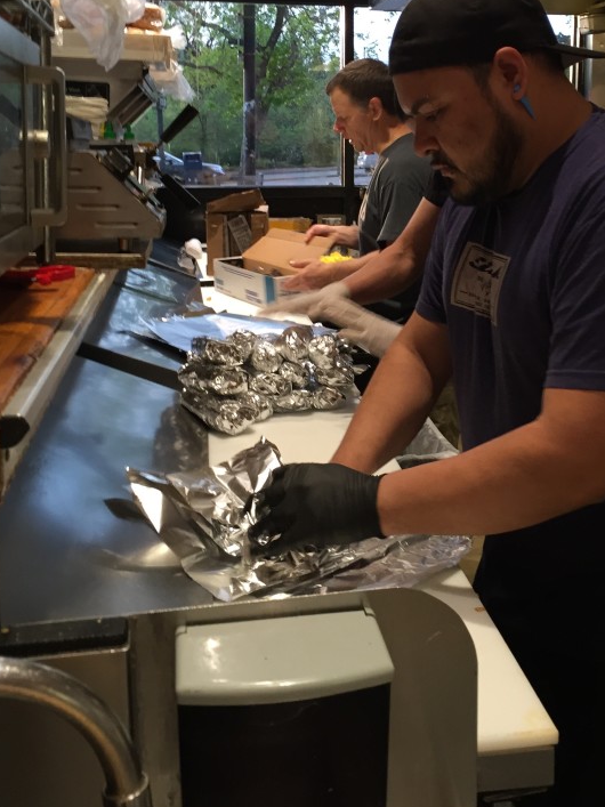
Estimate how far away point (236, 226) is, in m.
3.967
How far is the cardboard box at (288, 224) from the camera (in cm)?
460.7
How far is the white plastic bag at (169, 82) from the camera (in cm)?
412.1
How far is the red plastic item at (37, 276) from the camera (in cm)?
181.8
